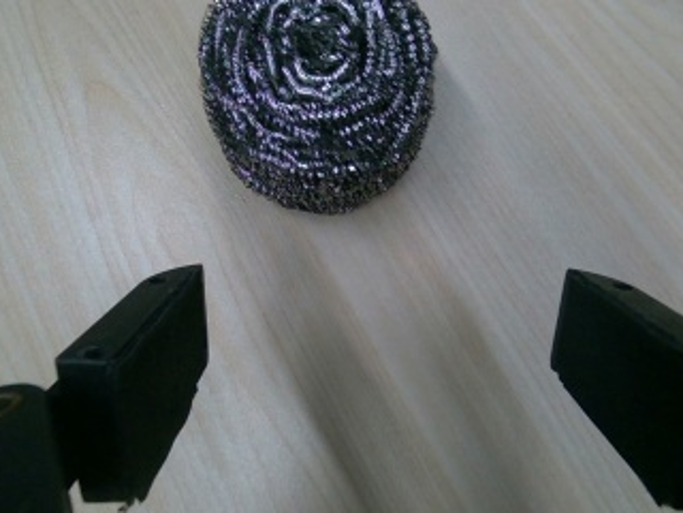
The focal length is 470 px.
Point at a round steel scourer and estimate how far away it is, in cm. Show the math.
Position in the image: (316, 65)
Opposite edges: (205, 106), (432, 106)
Span in the image = 432 - 205 = 227 px
Real span: about 5.3 cm
Depth = focal length * real span / span in the image = 470 * 5.3 / 227 = 11.0 cm
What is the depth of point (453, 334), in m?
0.131
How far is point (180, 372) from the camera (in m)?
0.081
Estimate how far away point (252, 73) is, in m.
0.105
